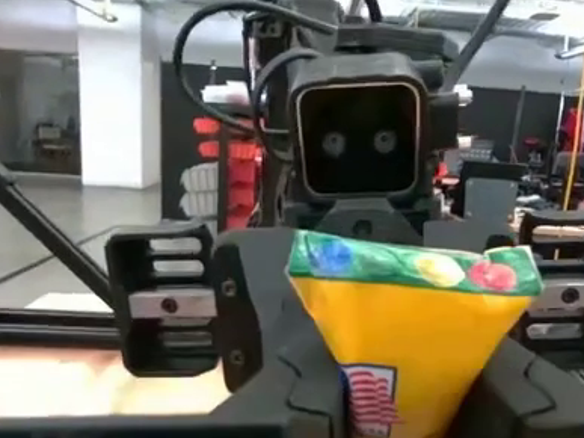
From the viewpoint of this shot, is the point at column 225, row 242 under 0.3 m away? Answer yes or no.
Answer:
yes
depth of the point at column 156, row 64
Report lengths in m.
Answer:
4.987 m
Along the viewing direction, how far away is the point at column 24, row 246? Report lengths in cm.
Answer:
372.8 cm
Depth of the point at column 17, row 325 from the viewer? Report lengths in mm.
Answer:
629 mm
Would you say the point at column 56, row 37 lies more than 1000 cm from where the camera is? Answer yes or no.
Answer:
no
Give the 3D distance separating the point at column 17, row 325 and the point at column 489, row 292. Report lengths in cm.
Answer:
68.3 cm
